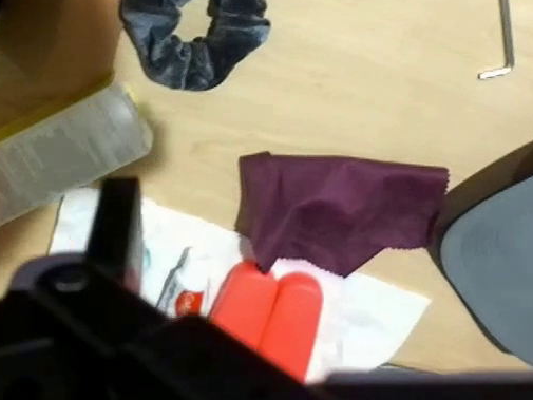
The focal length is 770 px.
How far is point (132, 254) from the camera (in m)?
0.130
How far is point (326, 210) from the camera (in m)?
0.511
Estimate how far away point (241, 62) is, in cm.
50.1
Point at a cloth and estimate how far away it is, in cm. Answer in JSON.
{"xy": [329, 207], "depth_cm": 51.1}
